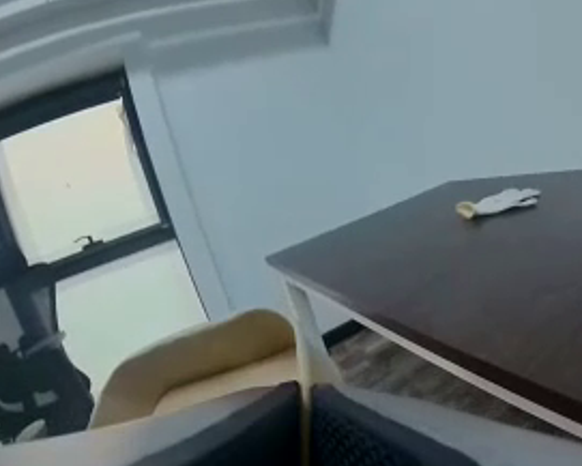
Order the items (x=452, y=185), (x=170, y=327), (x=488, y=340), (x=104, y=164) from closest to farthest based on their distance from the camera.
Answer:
(x=488, y=340) → (x=452, y=185) → (x=104, y=164) → (x=170, y=327)

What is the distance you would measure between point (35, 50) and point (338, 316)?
230.3 cm

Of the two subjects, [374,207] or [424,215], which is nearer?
[424,215]

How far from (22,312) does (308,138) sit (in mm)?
1788

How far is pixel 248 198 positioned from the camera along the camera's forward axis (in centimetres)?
175.7

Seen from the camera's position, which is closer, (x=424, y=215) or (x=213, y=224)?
(x=424, y=215)

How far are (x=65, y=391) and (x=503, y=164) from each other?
206.2 centimetres

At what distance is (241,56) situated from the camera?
1714mm

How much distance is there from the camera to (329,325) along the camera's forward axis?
1.95m

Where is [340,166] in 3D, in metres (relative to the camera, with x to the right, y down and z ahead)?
(0.300, -0.404, 1.938)

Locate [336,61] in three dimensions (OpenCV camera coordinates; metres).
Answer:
(0.274, -1.050, 1.832)

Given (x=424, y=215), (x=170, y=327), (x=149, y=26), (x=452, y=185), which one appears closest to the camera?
(x=424, y=215)

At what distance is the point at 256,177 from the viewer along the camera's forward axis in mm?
1768

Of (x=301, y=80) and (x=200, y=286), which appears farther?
(x=301, y=80)

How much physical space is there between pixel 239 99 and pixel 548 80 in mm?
1460

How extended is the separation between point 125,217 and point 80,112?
2.314 feet

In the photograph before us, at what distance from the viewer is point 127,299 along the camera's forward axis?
1874mm

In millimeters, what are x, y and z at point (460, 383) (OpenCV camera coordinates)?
(749, 675, 1284)

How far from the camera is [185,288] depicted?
6.546 feet

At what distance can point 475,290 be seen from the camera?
1.461 feet

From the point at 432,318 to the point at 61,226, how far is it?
204.0cm

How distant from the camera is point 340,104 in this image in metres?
1.92

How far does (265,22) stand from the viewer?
1751mm
